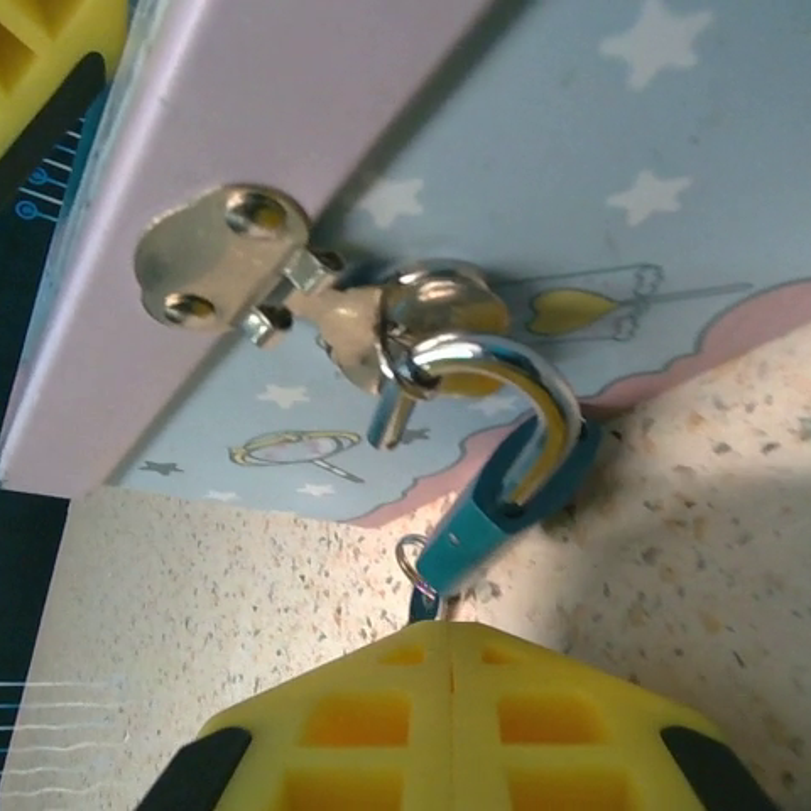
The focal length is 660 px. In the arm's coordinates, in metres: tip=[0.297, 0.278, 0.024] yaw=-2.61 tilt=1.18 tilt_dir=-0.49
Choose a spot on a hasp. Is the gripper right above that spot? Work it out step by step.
Hasp: at (222, 254)
Going straight down, the gripper lands at: (539, 663)
Gap right in the image ≈ 0.029 m (measured parallel to the ground, though from here the point appears left of the landing spot)
Gap up in the image ≈ 0.029 m
Image right, in the arm's axes = (cos(yaw), sin(yaw)) = (cos(-2.61), sin(-2.61)) = (-0.862, -0.507)
Image up, in the arm's axes = (-sin(yaw), cos(yaw)) = (0.507, -0.862)
Move = gap right * image right + gap up * image up = 0.029 * (-0.862, -0.507) + 0.029 * (0.507, -0.862) = (-0.010, -0.040) m
Goal = tip + move = (0.297, 0.278) + (-0.010, -0.040) = (0.287, 0.238) m
Length of the move = sqrt((-0.010)^2 + (-0.040)^2) = 0.041 m
Lined up (within 0.02 m)? 0.041 >= 0.02, so no
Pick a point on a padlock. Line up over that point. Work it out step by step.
Padlock: at (484, 524)
Going straight down, the gripper lands at: (539, 663)
Gap right in the image ≈ 0.015 m (measured parallel to the ground, though from here the point appears left of the landing spot)
Gap up in the image ≈ 0.014 m
Image right, in the arm's axes = (cos(yaw), sin(yaw)) = (cos(-2.61), sin(-2.61)) = (-0.862, -0.507)
Image up, in the arm's axes = (-sin(yaw), cos(yaw)) = (0.507, -0.862)
Move = gap right * image right + gap up * image up = 0.015 * (-0.862, -0.507) + 0.014 * (0.507, -0.862) = (-0.006, -0.020) m
Goal = tip + move = (0.297, 0.278) + (-0.006, -0.020) = (0.291, 0.258) m
Length of the move = sqrt((-0.006)^2 + (-0.020)^2) = 0.021 m
Lined up before moving (within 0.02 m)? 0.021 >= 0.02, so no
